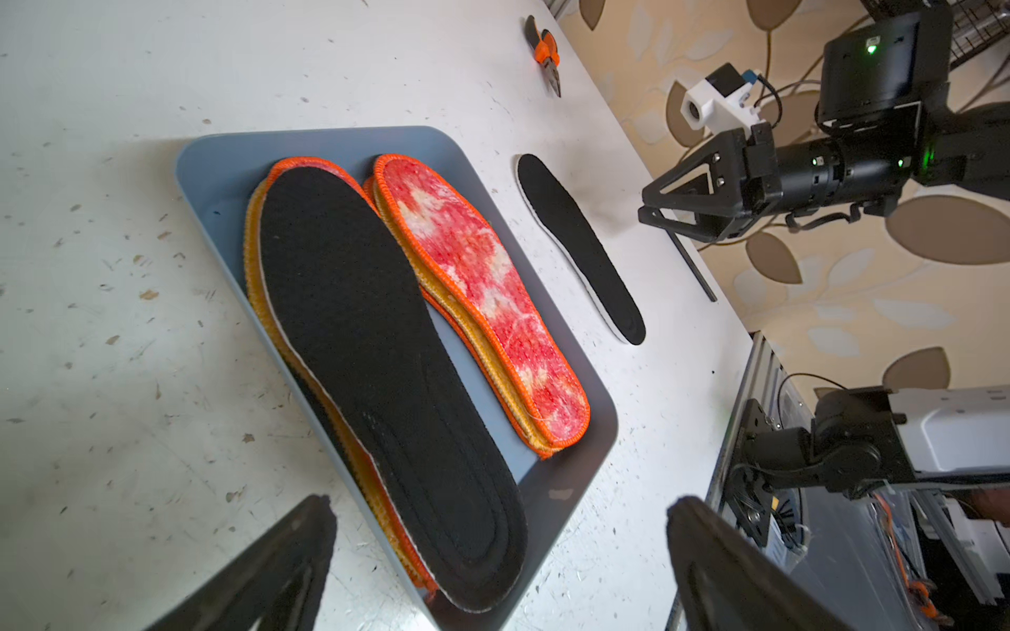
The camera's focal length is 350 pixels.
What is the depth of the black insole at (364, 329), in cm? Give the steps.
Actual size: about 23.4 cm
Edge pixels: (277, 178), (512, 585)
Size in the image = sqrt((512 - 277)^2 + (585 - 178)^2) = 470 px
Distance = focal length * actual size / size in the image = 350 * 23.4 / 470 = 17.4 cm
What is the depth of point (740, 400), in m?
0.506
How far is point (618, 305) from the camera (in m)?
0.406
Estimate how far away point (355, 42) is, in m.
0.320
